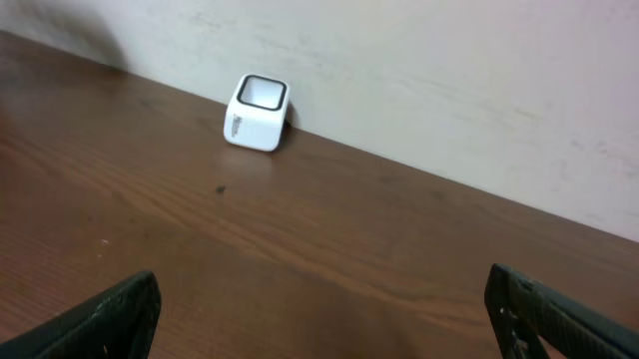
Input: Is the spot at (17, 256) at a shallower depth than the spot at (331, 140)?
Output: yes
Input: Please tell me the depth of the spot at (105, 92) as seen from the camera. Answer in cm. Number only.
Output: 56.2
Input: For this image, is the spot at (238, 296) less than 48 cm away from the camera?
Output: yes
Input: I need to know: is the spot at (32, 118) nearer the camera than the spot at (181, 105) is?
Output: yes
